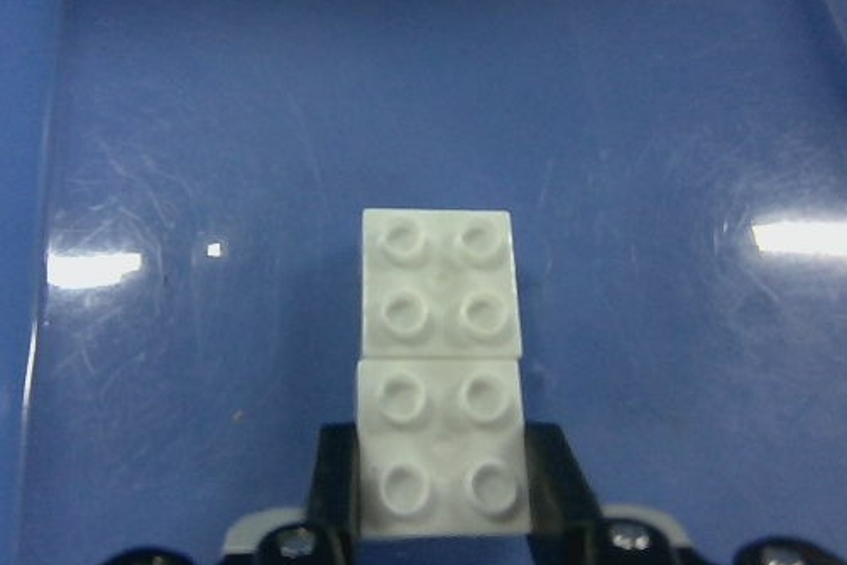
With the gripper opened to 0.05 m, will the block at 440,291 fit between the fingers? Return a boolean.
True
